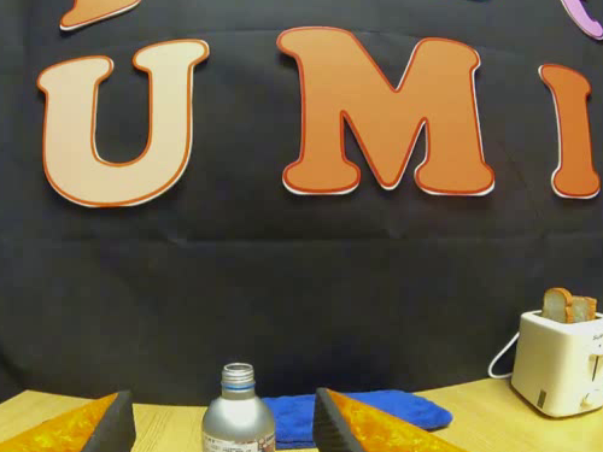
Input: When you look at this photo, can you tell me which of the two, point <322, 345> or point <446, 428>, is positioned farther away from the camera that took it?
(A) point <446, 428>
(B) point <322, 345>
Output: (B)
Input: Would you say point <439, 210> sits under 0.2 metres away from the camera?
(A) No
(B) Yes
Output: (A)
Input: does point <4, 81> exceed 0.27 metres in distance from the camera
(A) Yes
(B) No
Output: (A)
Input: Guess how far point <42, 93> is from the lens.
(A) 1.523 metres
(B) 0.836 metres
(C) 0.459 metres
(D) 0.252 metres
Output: (C)
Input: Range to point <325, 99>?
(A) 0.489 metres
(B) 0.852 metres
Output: (A)
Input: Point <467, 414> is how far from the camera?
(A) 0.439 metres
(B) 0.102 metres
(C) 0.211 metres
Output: (A)
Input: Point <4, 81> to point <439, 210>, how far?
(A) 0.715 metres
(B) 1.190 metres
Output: (A)
